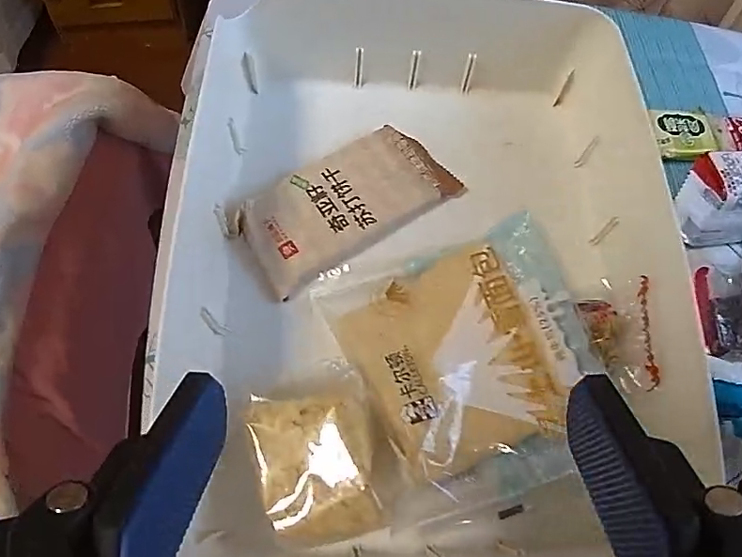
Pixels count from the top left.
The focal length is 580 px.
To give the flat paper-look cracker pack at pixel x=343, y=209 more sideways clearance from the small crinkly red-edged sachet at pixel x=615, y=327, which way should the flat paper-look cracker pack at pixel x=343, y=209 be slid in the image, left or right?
left

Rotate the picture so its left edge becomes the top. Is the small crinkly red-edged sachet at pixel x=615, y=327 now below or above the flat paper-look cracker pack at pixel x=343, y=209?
below

